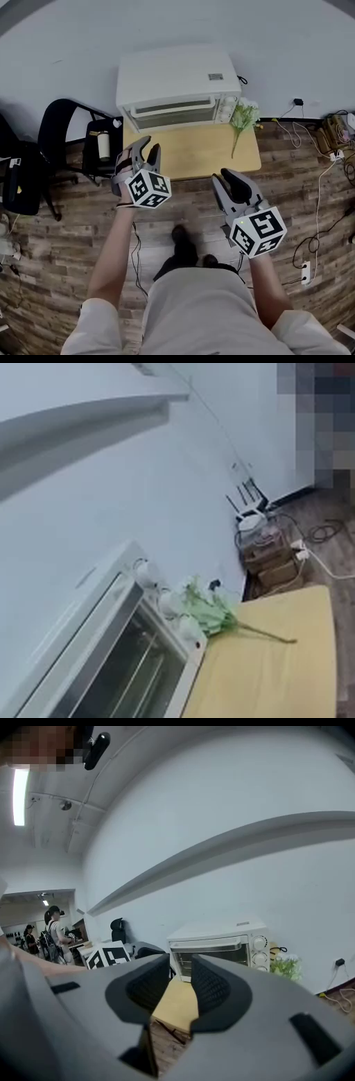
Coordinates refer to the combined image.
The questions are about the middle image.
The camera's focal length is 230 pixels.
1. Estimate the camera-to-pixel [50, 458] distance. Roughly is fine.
Approx. 900 mm
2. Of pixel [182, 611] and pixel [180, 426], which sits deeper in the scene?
Pixel [180, 426]
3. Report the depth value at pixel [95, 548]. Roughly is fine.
Approx. 870 mm
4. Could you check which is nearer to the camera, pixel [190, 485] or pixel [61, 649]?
Pixel [61, 649]
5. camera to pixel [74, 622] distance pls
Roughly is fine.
Approx. 248 mm
